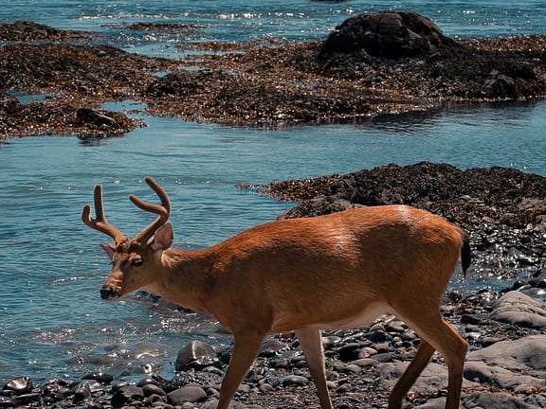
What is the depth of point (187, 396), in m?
10.352
